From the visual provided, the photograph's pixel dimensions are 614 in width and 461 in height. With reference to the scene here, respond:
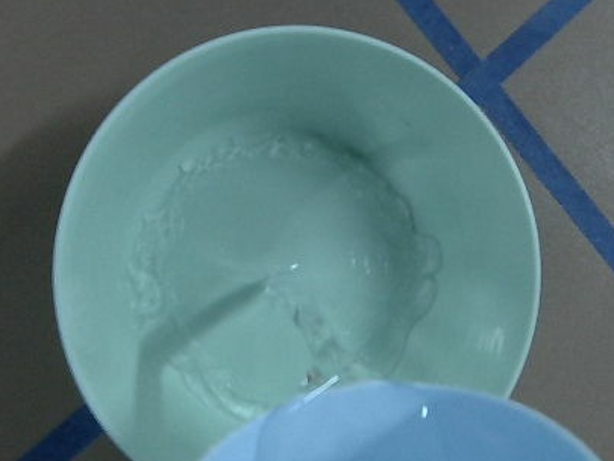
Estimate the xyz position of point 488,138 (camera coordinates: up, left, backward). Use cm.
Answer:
(2.4, -4.7, -18.0)

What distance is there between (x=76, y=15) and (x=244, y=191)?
0.069 metres

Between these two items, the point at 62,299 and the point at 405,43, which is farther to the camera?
the point at 405,43

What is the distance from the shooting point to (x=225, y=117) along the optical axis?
0.621ft

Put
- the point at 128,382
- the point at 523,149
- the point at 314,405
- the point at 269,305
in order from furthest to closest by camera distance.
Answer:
1. the point at 523,149
2. the point at 269,305
3. the point at 128,382
4. the point at 314,405

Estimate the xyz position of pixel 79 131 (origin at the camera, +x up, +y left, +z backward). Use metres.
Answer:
(0.028, 0.065, -0.202)

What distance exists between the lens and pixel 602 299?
23.1 cm

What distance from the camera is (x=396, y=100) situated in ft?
0.606

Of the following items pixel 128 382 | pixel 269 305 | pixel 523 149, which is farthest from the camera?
pixel 523 149

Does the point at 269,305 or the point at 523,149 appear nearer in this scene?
the point at 269,305

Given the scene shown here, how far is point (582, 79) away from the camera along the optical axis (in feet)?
0.756

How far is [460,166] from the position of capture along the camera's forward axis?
0.622ft

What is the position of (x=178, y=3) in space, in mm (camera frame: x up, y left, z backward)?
(67, 38, -207)

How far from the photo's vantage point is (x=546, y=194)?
228 mm

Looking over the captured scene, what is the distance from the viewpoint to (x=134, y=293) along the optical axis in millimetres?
192

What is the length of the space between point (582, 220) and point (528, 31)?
0.065 metres

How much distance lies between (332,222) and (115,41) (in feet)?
0.268

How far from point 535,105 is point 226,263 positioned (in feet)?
0.371

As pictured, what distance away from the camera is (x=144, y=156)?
0.182 metres

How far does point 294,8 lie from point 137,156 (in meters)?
0.071

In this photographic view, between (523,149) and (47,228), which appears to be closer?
(47,228)

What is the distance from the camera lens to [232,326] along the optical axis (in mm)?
203

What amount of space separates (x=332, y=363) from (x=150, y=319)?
5.5cm
